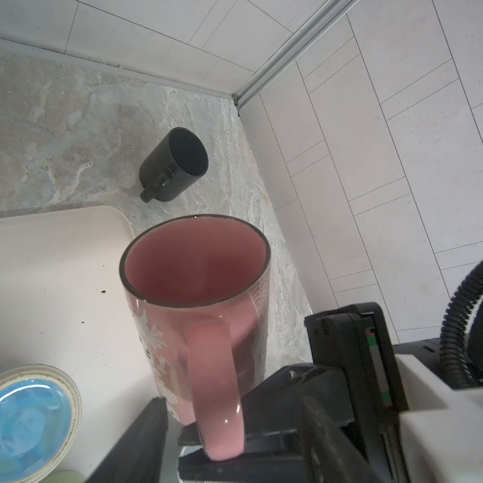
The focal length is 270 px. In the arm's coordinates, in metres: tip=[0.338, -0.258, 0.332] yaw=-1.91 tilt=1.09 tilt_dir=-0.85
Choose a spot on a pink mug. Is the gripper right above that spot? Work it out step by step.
Pink mug: at (215, 323)
Where the gripper would land: (205, 411)
Error right in the image ≈ 0.006 m
Error up in the image ≈ 0.033 m
Image right, in the arm's axes = (cos(yaw), sin(yaw)) = (cos(-1.91), sin(-1.91)) = (-0.333, -0.943)
Image up, in the arm's axes = (-sin(yaw), cos(yaw)) = (0.943, -0.333)
Move = error right × image right + error up × image up = 0.006 × (-0.333, -0.943) + 0.033 × (0.943, -0.333) = (0.029, -0.017) m
New position = tip + move = (0.338, -0.258) + (0.029, -0.017) = (0.367, -0.275) m
Length of the move = √(0.029² + (-0.017)²) = 0.034 m
Lined up (within 0.02 m)? 0.034 ≥ 0.02, so no
